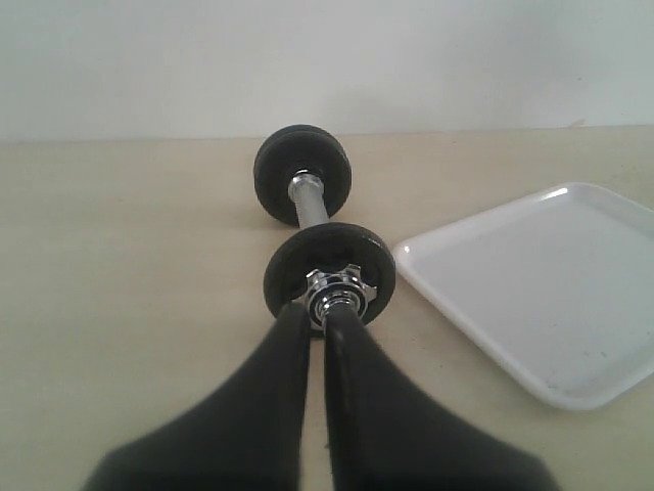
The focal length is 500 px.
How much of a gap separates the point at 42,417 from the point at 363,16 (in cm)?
51.7

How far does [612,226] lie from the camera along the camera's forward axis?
487 millimetres

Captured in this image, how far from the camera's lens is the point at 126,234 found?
489 mm

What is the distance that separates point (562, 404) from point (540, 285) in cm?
12.1

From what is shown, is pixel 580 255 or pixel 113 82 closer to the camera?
pixel 580 255

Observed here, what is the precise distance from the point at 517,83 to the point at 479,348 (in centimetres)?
42.4

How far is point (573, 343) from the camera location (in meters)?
0.363

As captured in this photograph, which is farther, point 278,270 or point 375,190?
point 375,190

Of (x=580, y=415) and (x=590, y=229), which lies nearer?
(x=580, y=415)

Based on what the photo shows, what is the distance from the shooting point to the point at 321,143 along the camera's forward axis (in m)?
0.463

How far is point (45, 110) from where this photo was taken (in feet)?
2.121

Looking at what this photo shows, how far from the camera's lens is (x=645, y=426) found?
1.002ft

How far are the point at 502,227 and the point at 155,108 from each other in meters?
0.450

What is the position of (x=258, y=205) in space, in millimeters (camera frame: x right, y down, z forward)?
(-71, -19, 534)

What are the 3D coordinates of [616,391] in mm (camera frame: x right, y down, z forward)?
(187, 108, 326)

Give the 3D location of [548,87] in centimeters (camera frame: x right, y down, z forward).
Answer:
(29.1, -17.6, 66.1)

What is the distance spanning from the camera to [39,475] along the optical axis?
0.935 feet

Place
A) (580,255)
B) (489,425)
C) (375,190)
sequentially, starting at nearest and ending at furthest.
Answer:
(489,425), (580,255), (375,190)

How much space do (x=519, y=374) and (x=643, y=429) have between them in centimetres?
7.3

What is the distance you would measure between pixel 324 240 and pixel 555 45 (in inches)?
18.75

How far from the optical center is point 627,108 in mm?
681

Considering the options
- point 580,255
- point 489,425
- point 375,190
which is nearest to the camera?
point 489,425

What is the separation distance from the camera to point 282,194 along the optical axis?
0.471m
